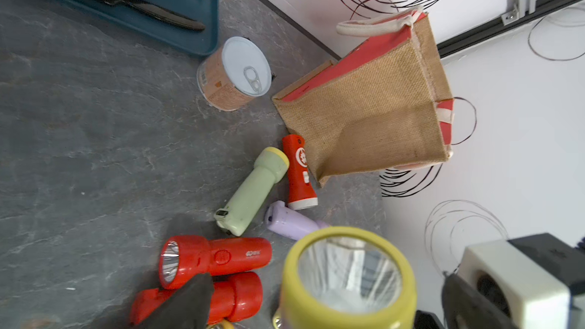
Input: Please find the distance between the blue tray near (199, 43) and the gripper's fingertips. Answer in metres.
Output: ~0.346 metres
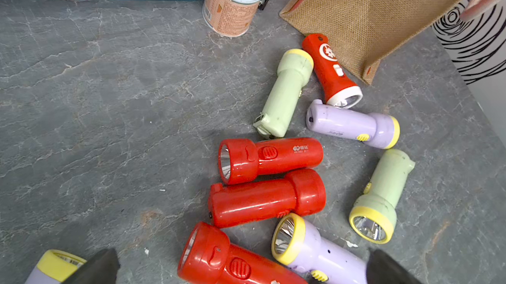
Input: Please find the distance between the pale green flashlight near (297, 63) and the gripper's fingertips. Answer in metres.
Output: ~0.279 metres
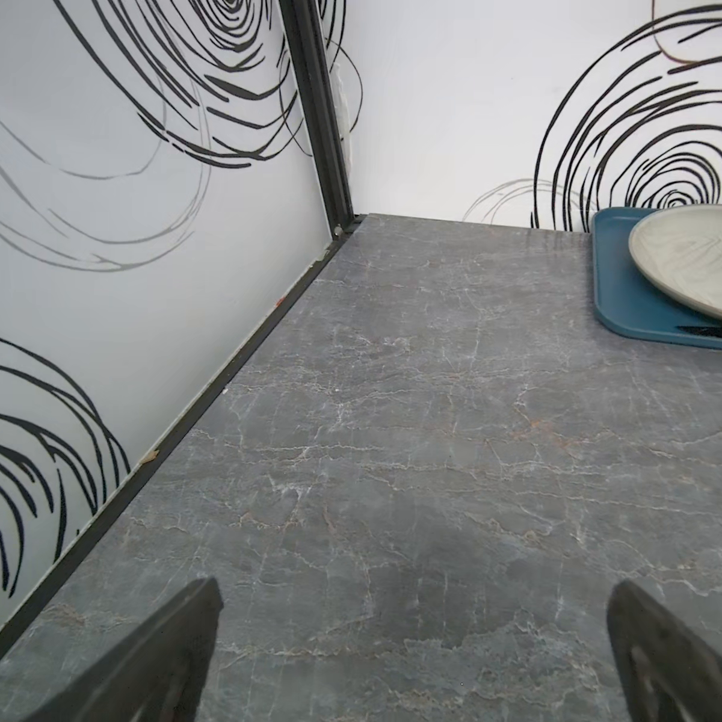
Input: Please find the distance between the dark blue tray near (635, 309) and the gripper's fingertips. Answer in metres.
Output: ~0.355 metres
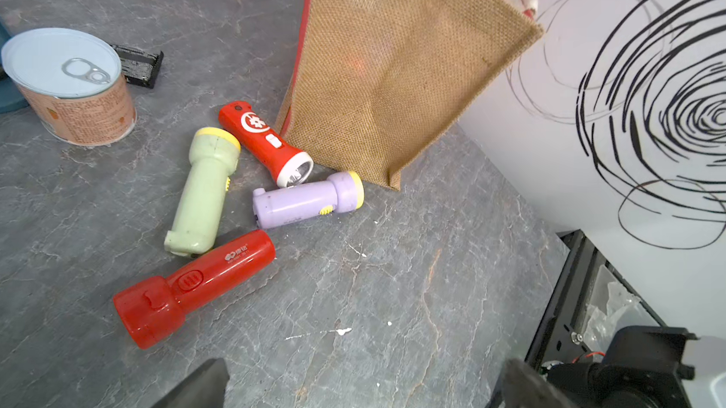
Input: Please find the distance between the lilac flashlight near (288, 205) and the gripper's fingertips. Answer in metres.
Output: ~0.227 metres
